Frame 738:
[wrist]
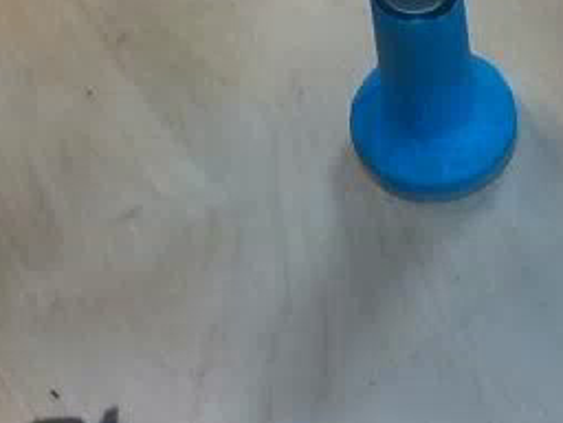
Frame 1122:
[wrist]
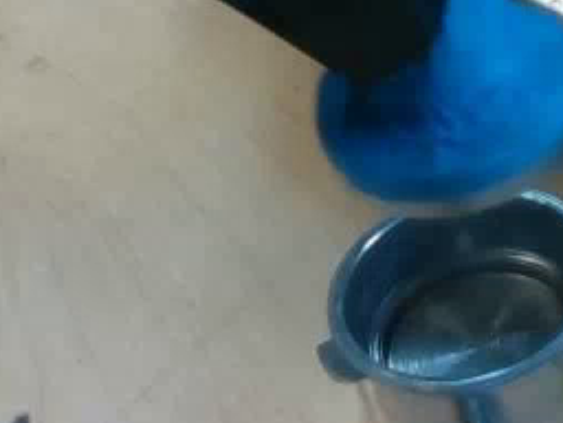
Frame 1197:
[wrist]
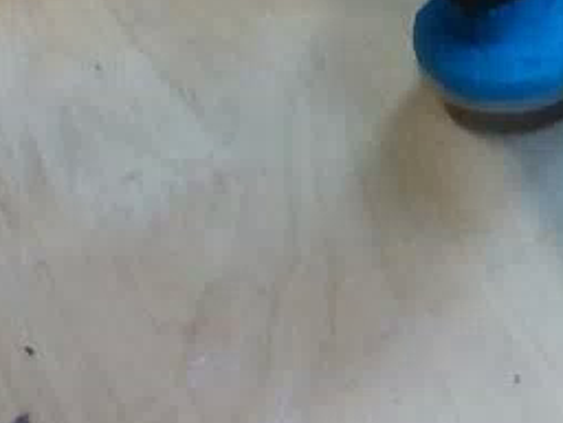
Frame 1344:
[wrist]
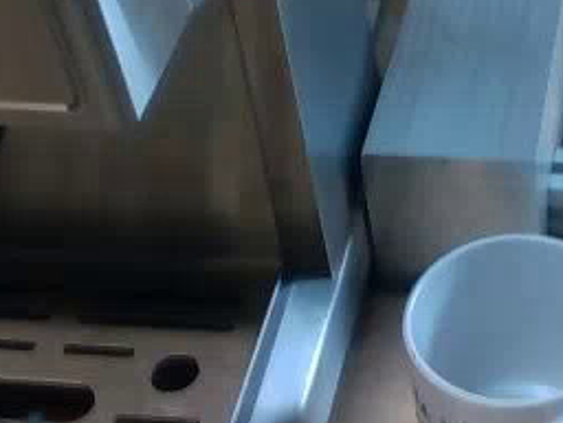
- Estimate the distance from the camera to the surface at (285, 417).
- Estimated at 51.9 cm.
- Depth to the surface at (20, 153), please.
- About 56.2 cm from the camera.
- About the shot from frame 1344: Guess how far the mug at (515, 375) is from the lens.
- It's 55.2 cm away.
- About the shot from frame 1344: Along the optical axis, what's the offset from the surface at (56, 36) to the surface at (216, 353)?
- 18.6 cm more distance.
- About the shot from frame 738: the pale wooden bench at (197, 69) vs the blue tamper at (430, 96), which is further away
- The pale wooden bench is further away.
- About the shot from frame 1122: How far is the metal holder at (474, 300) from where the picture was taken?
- The depth is 30.1 cm.
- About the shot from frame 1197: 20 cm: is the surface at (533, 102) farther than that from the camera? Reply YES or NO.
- YES
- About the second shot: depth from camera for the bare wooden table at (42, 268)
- It's 36.5 cm away.
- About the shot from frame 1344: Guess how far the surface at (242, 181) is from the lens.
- Depth: 54.3 cm.
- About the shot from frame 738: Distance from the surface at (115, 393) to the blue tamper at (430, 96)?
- My estimate is 12.1 cm.
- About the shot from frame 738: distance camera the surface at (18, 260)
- Around 41.6 cm.
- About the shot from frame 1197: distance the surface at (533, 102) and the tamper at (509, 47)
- Around 1.6 cm, point to point.
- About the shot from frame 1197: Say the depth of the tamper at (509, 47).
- Its depth is about 34.7 cm.
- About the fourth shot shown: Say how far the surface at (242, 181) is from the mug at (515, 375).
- Close to 13.8 cm.
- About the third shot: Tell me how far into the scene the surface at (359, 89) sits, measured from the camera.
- Somewhere near 38.6 cm.
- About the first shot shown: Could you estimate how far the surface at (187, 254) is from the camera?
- 40.6 cm, roughly.
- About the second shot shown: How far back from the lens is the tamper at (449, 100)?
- Roughly 23.0 cm from the viewpoint.
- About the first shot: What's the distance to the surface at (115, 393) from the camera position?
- Close to 38.6 cm.
